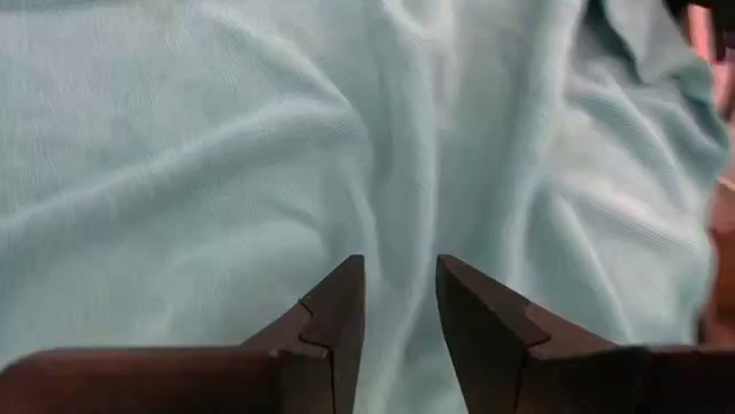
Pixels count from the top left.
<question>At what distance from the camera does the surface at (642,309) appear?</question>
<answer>Estimated at 15.3 cm.</answer>
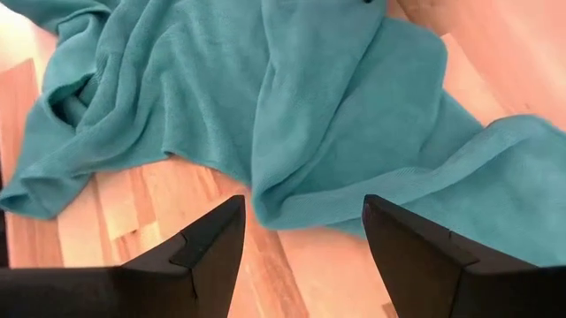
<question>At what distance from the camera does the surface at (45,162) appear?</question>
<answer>Estimated at 21.6 cm.</answer>
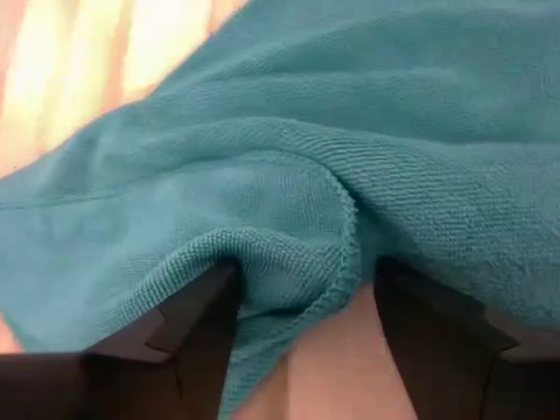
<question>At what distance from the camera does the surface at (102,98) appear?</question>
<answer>Estimated at 18.6 cm.</answer>
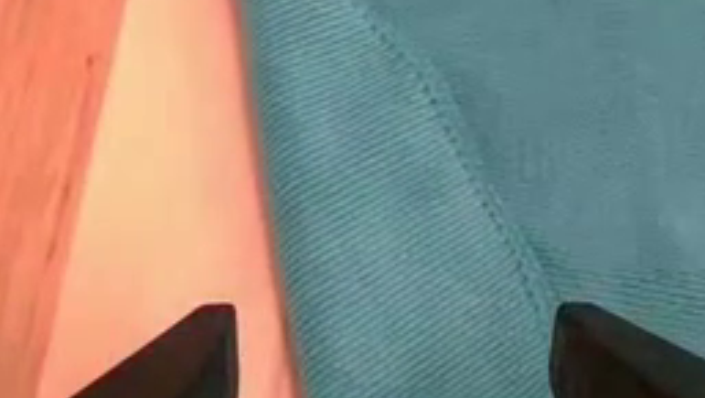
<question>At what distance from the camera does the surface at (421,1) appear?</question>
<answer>Estimated at 17.1 cm.</answer>
